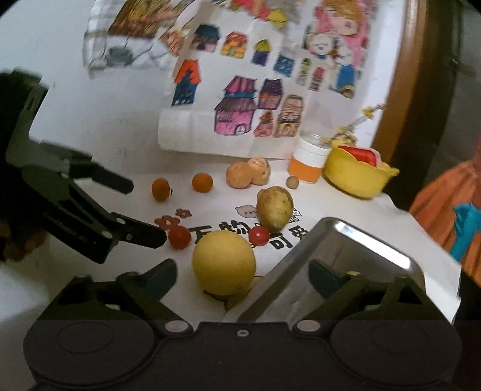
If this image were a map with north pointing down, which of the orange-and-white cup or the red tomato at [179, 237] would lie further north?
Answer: the red tomato
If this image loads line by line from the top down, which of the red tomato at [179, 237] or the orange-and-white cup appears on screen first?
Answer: the orange-and-white cup
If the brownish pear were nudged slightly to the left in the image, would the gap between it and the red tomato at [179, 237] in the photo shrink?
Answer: yes
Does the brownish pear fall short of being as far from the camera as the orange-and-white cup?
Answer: yes
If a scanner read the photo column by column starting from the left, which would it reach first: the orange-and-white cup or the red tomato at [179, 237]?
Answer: the red tomato
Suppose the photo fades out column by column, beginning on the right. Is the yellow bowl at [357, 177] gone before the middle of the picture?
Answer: yes
